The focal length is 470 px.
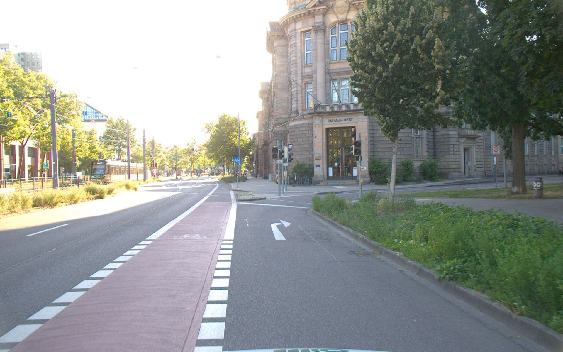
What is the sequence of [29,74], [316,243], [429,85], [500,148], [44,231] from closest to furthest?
[316,243] → [44,231] → [429,85] → [500,148] → [29,74]

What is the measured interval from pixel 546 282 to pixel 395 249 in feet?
14.5

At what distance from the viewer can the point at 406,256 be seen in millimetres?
8258

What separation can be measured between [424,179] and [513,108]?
29353mm

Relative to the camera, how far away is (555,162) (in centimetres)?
7433

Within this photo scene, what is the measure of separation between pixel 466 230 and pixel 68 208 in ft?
62.3

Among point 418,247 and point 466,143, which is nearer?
point 418,247

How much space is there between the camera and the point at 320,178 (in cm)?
4732

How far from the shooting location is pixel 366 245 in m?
10.6

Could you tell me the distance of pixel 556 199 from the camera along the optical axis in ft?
59.8

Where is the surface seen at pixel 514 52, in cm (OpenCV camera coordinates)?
(563, -282, 1164)

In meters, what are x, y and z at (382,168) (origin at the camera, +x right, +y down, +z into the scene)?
(9.21, -0.46, 45.24)

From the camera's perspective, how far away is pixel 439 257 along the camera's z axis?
297 inches

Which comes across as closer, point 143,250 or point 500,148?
point 143,250

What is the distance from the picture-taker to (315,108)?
4756 cm

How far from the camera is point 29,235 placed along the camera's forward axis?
12.2 metres

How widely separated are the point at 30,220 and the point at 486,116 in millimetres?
18332

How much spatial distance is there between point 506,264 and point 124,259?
643 cm

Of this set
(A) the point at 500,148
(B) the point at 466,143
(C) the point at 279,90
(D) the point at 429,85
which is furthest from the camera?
(C) the point at 279,90

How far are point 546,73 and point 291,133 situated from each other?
39025mm

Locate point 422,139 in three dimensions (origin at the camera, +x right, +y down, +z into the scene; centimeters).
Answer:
(1419, -334, 4907)

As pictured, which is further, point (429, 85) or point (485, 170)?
point (485, 170)

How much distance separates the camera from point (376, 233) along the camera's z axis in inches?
418
